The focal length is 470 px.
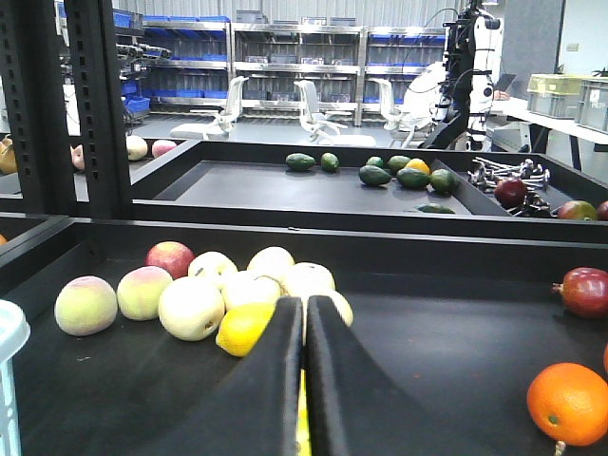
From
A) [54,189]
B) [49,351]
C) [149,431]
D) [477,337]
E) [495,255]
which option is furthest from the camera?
[54,189]

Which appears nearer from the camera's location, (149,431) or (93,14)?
(149,431)

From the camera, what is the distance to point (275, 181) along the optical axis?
1.411m

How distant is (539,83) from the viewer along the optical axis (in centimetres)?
280.0

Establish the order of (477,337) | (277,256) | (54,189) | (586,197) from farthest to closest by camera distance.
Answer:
(586,197) > (54,189) > (277,256) > (477,337)

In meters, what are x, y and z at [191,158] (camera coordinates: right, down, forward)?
(-0.355, -0.176, 1.532)

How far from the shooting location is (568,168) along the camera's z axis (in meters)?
1.381

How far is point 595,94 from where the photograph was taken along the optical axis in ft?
7.275

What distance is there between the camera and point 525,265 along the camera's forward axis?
81.9 centimetres

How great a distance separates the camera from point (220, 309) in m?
0.630

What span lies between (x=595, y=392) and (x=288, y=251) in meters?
0.504

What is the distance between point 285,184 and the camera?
138.0 centimetres

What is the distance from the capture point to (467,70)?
7.414 ft

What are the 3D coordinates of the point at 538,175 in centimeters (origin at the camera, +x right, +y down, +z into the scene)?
(74.5, -11.6, 148.4)

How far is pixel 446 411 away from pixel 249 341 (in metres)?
0.236

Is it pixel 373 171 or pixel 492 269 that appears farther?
pixel 373 171

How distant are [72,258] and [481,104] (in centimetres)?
204.6

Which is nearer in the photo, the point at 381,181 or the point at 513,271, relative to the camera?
the point at 513,271

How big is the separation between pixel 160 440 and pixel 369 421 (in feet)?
0.091

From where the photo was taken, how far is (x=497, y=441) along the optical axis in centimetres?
47.7

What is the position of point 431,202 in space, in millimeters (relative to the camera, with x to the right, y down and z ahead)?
(348, -25, 1251)

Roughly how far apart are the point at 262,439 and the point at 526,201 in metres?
1.252

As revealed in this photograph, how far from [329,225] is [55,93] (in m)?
0.570
